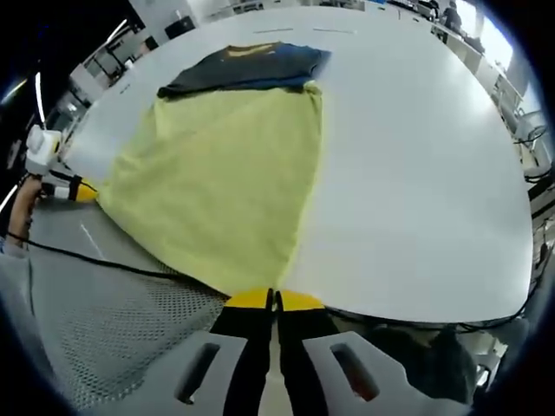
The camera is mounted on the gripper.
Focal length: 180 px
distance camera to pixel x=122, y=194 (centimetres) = 21.3
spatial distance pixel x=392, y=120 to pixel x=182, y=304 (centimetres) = 29.0
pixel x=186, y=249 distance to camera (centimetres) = 15.8
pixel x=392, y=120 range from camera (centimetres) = 16.0
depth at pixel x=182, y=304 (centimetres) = 13.8
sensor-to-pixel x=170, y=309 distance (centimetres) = 13.5
